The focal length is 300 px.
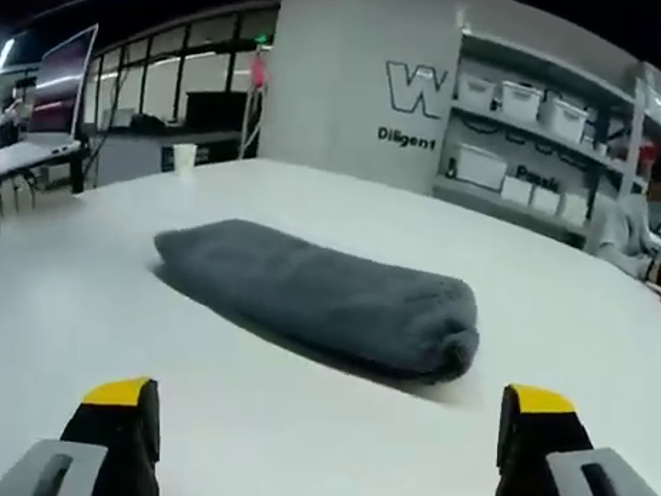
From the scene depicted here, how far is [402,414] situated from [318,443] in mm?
73

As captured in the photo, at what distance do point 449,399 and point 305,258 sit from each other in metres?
0.238

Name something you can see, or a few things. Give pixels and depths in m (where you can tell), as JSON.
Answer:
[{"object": "towel", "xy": [318, 294], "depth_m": 0.326}, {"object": "table", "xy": [61, 322]}]

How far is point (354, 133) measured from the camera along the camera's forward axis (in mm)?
2605

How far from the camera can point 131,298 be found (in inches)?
10.60

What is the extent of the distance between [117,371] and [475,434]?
11.54 inches

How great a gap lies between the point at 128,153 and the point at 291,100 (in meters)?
1.521

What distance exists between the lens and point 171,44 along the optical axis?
10.770 feet

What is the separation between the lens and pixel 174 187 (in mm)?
654

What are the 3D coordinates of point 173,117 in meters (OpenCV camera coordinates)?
(-2.297, -1.932, 3.705)

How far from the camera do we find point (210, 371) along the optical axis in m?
0.214

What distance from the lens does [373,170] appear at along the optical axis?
266.6cm

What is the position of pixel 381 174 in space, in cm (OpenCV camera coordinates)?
(46.1, -66.4, 265.7)

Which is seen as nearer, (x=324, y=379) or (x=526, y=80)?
(x=324, y=379)

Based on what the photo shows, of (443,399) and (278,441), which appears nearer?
(278,441)

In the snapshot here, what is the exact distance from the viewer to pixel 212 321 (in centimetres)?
27.1

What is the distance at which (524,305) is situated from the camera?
1.312 feet

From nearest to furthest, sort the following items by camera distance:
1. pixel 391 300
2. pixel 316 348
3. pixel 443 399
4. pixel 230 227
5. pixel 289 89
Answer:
pixel 443 399, pixel 316 348, pixel 391 300, pixel 230 227, pixel 289 89
